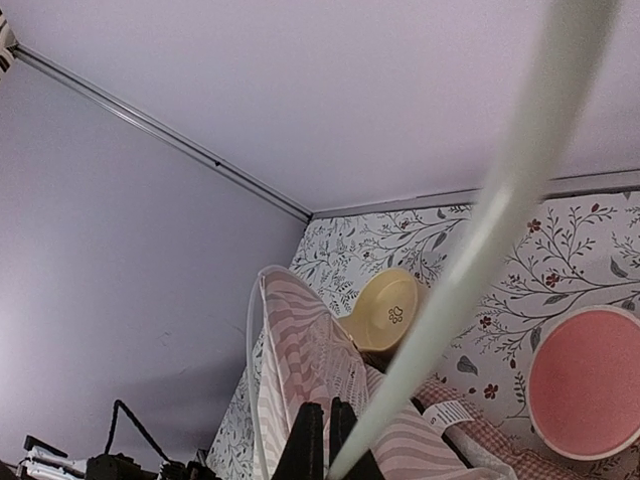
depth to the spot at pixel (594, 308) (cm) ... 20.6
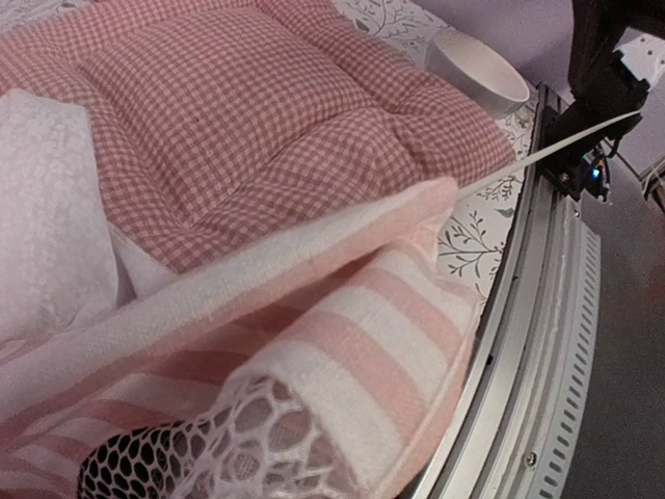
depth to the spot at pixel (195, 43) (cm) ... 20.1
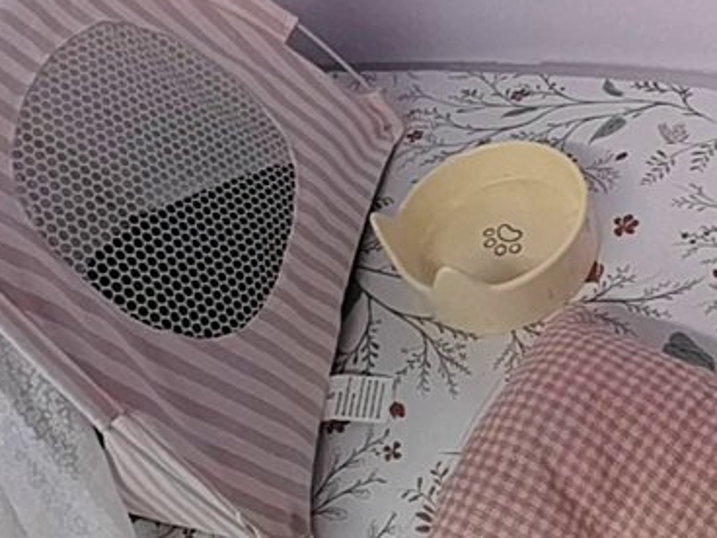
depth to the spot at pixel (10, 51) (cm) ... 30.3
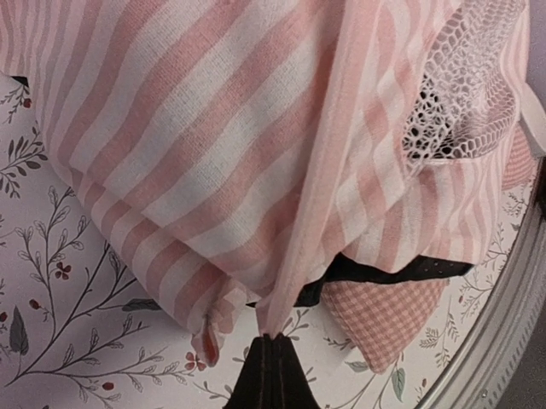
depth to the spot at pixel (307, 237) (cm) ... 7.6
